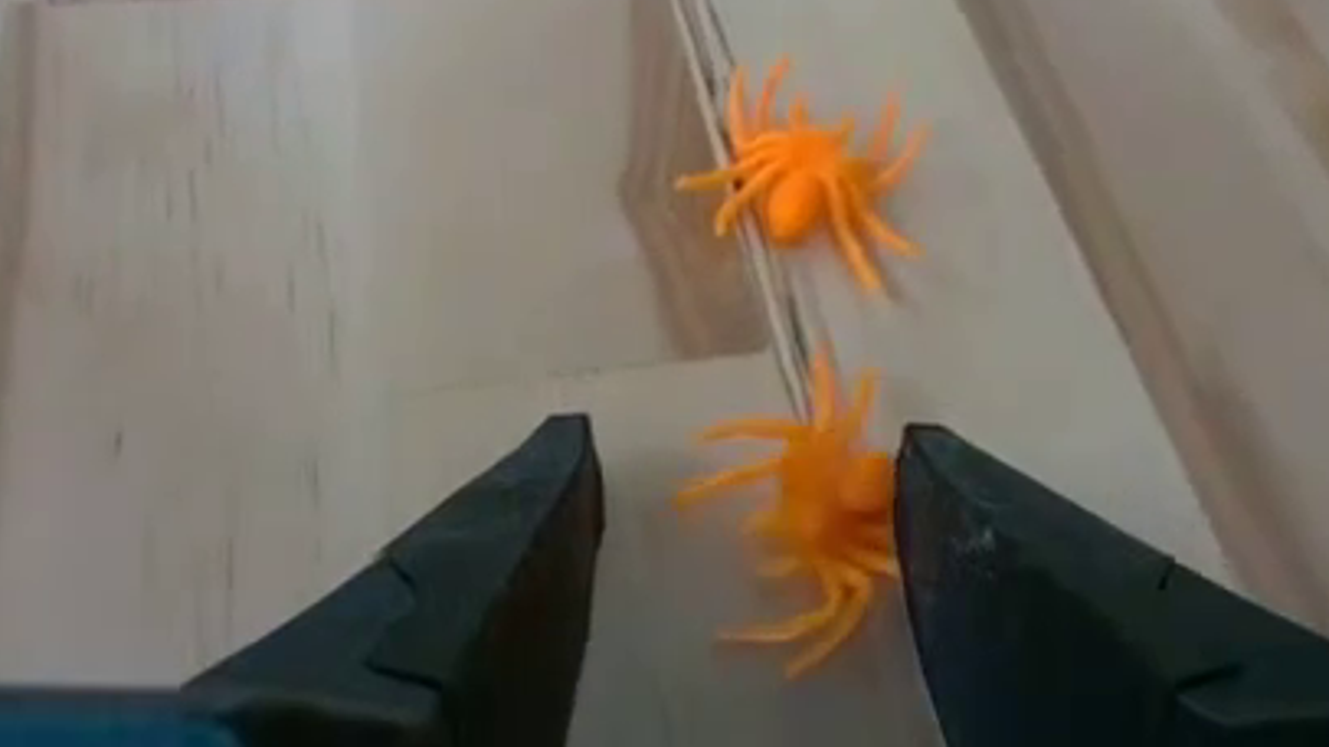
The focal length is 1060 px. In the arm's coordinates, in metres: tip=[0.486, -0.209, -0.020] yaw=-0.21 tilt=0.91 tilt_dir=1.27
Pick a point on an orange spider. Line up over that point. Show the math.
Orange spider: pixel (793, 162)
Going straight down, the gripper lands at: (734, 527)
Offset right in the picture ≈ 0.010 m
Offset up in the picture ≈ 0.052 m
Picture right, in the arm's axes = (cos(yaw), sin(yaw)) = (cos(-0.21), sin(-0.21)) = (0.978, -0.208)
Picture up, in the arm's axes = (-sin(yaw), cos(yaw)) = (0.208, 0.978)
Move = offset right × picture right + offset up × picture up = 0.010 × (0.978, -0.208) + 0.052 × (0.208, 0.978) = (0.021, 0.049) m
Target = tip + move = (0.486, -0.209) + (0.021, 0.049) = (0.507, -0.160) m
Distance to move = √(0.021² + 0.049²) = 0.053 m
Lined up before the move (within 0.02 m)? 0.053 ≥ 0.02, so no
